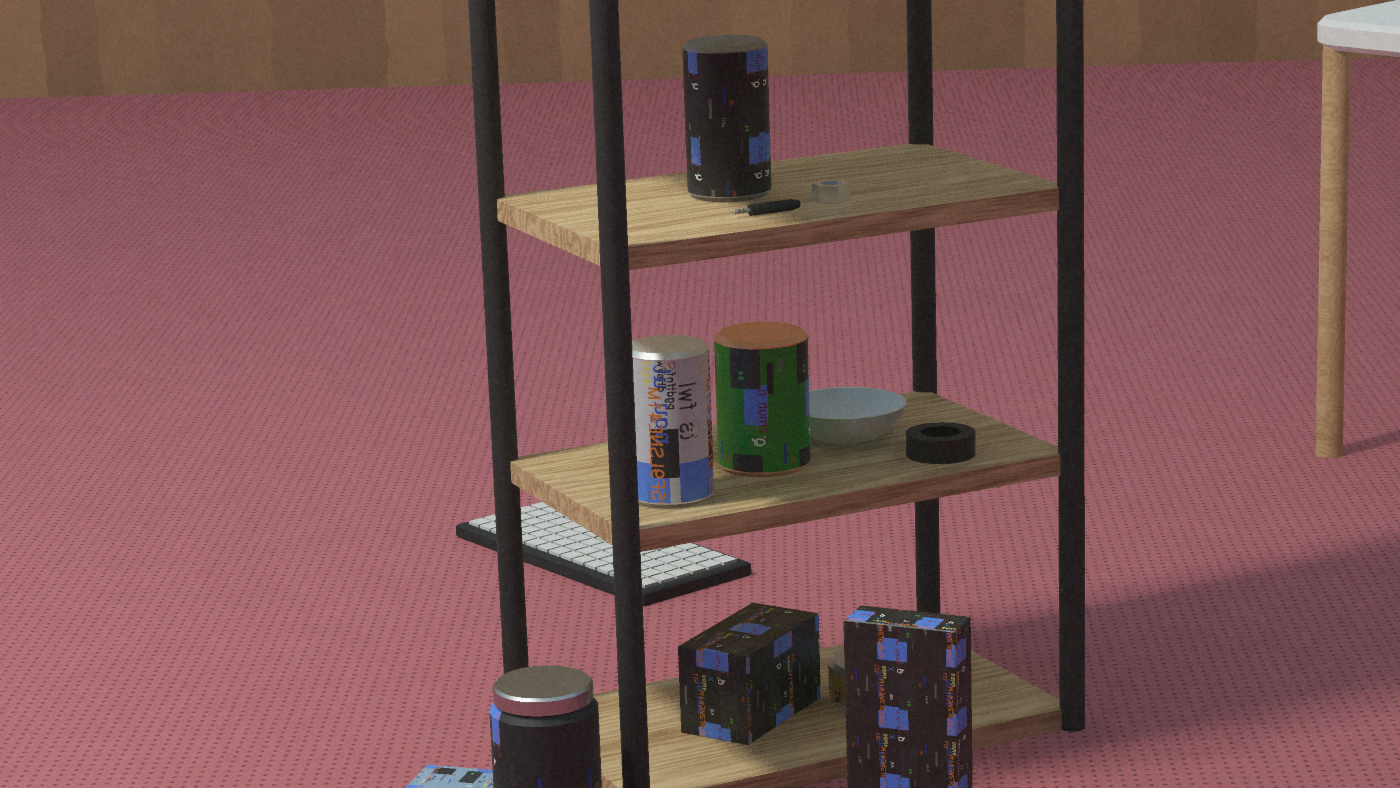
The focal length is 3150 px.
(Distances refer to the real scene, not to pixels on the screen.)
<question>Pixel (922, 125) and pixel (655, 718): distance? Roughly is fine.</question>
<answer>0.5 meters</answer>
<question>What is the depth value of the can at pixel (762, 399)? Roughly is fine.</question>
<answer>2.5 meters</answer>
<question>For this image, determine the depth of the nut at pixel (831, 191). Roughly is fine.</question>
<answer>2.4 meters</answer>
<question>From where this photo was taken, how far away is pixel (922, 125)? Roughly is fine.</question>
<answer>2.6 meters</answer>
